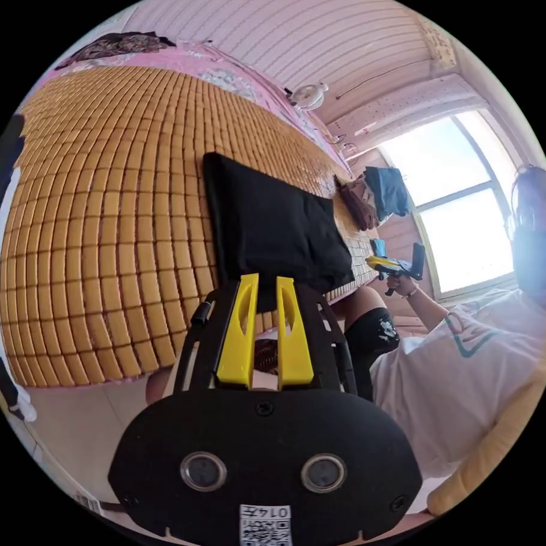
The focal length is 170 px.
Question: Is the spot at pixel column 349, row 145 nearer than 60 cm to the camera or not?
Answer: no

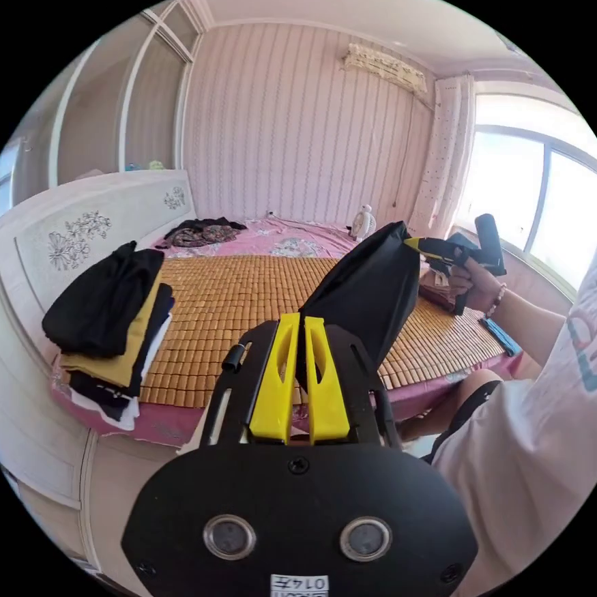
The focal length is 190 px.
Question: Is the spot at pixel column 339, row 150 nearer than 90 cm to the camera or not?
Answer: no

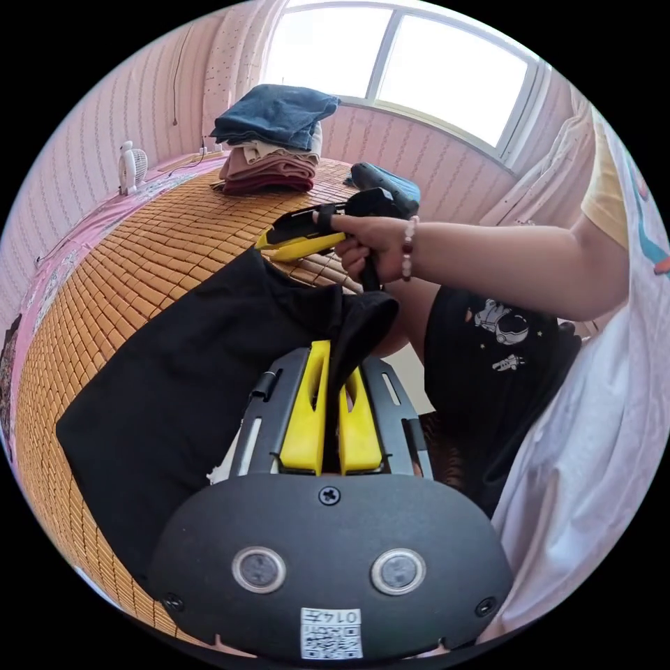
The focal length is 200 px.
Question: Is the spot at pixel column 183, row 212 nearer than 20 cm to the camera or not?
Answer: no

